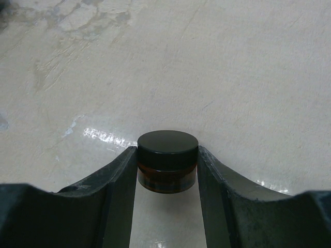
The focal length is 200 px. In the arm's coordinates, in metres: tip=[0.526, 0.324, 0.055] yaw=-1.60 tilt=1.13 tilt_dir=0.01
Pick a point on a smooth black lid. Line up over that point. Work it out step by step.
Smooth black lid: at (167, 143)
Where the gripper would land: (167, 151)
Gap right in the image ≈ 0.001 m
Gap up in the image ≈ 0.004 m
Image right, in the arm's axes = (cos(yaw), sin(yaw)) = (cos(-1.60), sin(-1.60)) = (-0.029, -1.000)
Image up, in the arm's axes = (-sin(yaw), cos(yaw)) = (1.000, -0.029)
Move = gap right × image right + gap up × image up = 0.001 × (-0.029, -1.000) + 0.004 × (1.000, -0.029) = (0.004, -0.001) m
New position = tip + move = (0.526, 0.324) + (0.004, -0.001) = (0.530, 0.323) m
Length of the move = √(0.004² + (-0.001)²) = 0.004 m
Lined up already (within 0.02 m)? 0.004 < 0.02, so yes
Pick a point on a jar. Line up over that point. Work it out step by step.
Jar: at (167, 178)
Where the gripper would land: (167, 151)
Gap right in the image ≈ 0.002 m
Gap up in the image ≈ -0.019 m
Image right, in the arm's axes = (cos(yaw), sin(yaw)) = (cos(-1.60), sin(-1.60)) = (-0.029, -1.000)
Image up, in the arm's axes = (-sin(yaw), cos(yaw)) = (1.000, -0.029)
Move = gap right × image right + gap up × image up = 0.002 × (-0.029, -1.000) + (-0.019) × (1.000, -0.029) = (-0.019, -0.001) m
New position = tip + move = (0.526, 0.324) + (-0.019, -0.001) = (0.507, 0.323) m
Length of the move = √((-0.019)² + (-0.001)²) = 0.019 m
Lined up already (within 0.02 m)? 0.019 < 0.02, so yes
